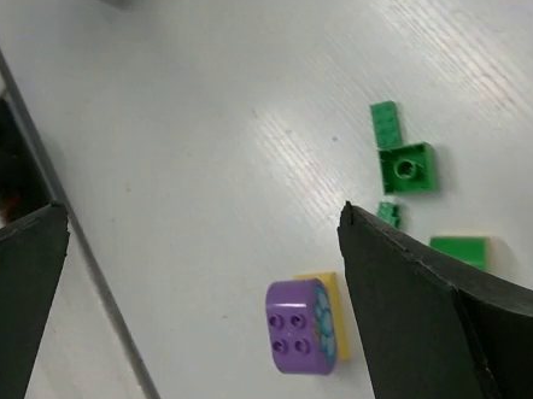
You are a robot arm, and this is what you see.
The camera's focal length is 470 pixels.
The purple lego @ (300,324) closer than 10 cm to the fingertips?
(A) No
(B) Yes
(A) No
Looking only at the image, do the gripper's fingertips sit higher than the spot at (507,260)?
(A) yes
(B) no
(A) yes
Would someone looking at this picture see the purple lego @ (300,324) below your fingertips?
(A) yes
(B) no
(A) yes
